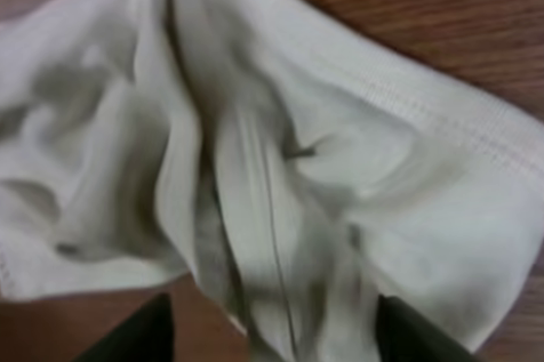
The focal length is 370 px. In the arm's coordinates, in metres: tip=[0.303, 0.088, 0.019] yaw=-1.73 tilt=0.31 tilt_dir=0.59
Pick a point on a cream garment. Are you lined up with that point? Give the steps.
Cream garment: at (174, 131)
Going straight down, the gripper lands at: (296, 277)
Error right in the picture ≈ -0.039 m
Error up in the picture ≈ 0.043 m
Picture right, in the arm's axes = (cos(yaw), sin(yaw)) = (cos(-1.73), sin(-1.73)) = (-0.159, -0.987)
Picture up, in the arm's axes = (-sin(yaw), cos(yaw)) = (0.987, -0.159)
Move = error right × picture right + error up × picture up = -0.039 × (-0.159, -0.987) + 0.043 × (0.987, -0.159) = (0.049, 0.032) m
Target = tip + move = (0.303, 0.088) + (0.049, 0.032) = (0.352, 0.120) m
Distance to move = √(0.049² + 0.032²) = 0.059 m
Lined up (within 0.02 m)? 0.059 ≥ 0.02, so no
